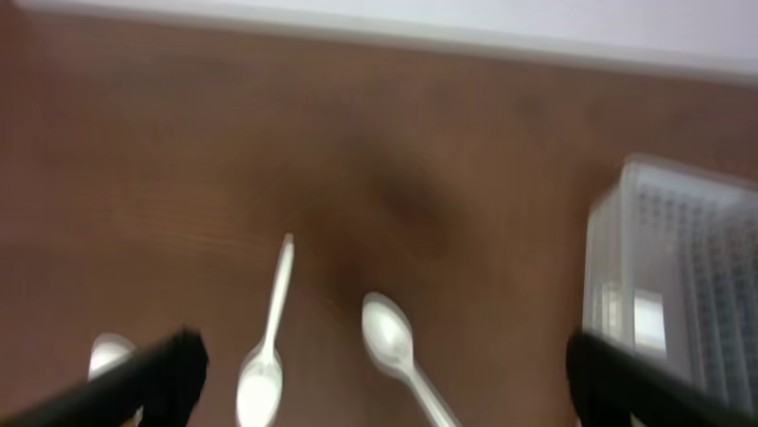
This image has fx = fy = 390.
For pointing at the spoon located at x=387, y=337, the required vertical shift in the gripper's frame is down.
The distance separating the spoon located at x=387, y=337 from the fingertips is 27 centimeters.
